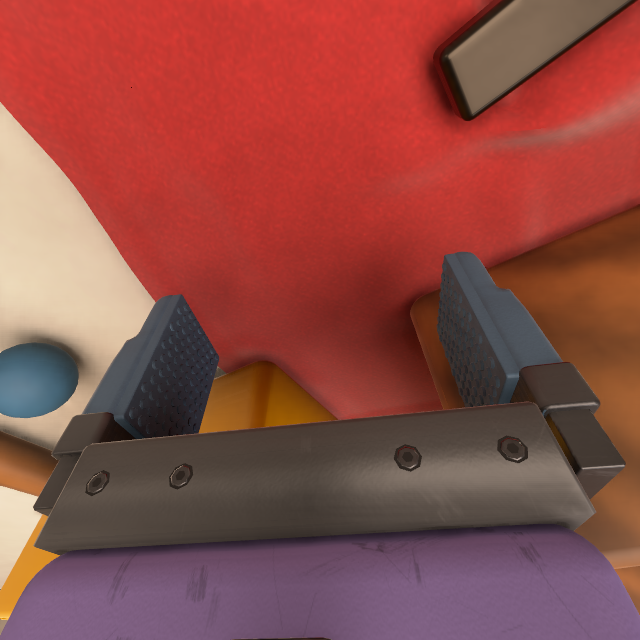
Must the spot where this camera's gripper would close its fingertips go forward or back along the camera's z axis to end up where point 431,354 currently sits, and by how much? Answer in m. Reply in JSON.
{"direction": "forward", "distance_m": 0.018}

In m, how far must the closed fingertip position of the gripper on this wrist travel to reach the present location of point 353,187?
0.056

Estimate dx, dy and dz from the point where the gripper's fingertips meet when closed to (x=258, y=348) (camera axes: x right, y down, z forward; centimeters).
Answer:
(-3.7, 2.1, 7.7)

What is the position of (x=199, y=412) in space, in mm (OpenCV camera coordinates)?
(-46, 35, 125)

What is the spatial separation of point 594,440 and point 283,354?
169mm

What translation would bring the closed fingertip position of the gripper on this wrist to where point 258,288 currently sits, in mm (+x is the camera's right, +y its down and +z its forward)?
(-31, -14, 46)

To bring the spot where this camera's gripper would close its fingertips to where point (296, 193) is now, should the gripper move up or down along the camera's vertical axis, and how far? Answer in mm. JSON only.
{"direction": "up", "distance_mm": 52}

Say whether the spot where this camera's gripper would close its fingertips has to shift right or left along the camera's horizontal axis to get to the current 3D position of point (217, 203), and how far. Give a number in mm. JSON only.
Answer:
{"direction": "left", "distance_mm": 43}

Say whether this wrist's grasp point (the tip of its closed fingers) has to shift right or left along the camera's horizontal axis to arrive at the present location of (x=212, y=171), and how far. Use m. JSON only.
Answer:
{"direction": "left", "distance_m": 0.042}

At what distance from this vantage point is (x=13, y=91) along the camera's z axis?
0.114m

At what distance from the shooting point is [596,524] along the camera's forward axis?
88 millimetres

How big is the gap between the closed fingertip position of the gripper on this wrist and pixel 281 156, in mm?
64

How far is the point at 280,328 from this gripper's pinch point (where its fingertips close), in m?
0.071

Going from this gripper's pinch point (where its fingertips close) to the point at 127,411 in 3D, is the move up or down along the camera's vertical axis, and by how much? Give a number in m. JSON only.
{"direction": "down", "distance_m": 0.027}

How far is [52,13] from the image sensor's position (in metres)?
0.103

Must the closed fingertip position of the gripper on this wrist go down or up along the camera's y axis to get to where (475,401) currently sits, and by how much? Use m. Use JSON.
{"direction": "down", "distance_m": 0.028}

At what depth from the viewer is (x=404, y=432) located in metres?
0.063

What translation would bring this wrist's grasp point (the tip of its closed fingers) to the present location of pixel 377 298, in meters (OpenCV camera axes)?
(0.033, -0.009, 0.052)

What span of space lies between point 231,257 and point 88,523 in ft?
0.406

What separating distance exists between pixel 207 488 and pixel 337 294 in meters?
0.131
